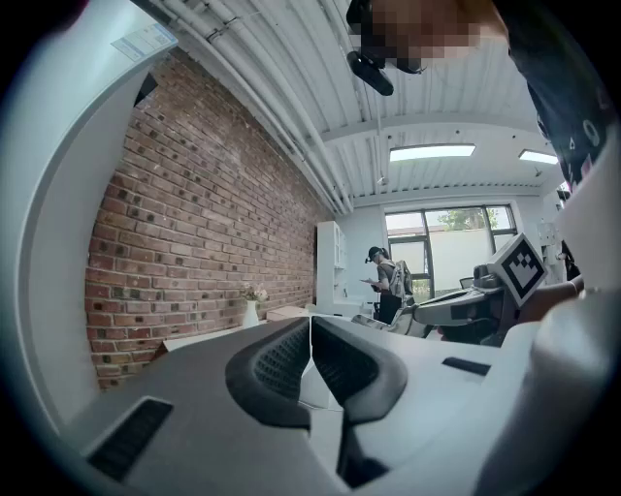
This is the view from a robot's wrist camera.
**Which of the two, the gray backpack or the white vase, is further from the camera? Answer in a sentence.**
My answer is the gray backpack.

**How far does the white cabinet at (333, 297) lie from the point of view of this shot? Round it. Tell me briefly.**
Estimated at 199 cm.

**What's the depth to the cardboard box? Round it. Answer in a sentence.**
The camera is 121 cm from the cardboard box.

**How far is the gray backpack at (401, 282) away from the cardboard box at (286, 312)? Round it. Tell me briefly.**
About 129 cm.

